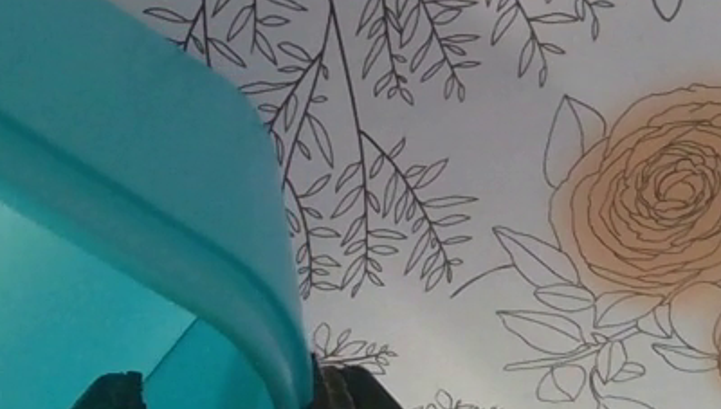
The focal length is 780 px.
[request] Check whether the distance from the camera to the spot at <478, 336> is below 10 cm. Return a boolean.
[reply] False
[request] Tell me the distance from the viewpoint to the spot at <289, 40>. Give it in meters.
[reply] Maybe 0.117 m.
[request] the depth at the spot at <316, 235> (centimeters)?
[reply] About 13.3 cm.
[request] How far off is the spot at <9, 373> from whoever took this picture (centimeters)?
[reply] I'd say 12.2 cm.
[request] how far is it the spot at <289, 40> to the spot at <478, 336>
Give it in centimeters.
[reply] 6.6 cm or so.
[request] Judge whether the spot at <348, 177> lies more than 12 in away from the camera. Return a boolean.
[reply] False
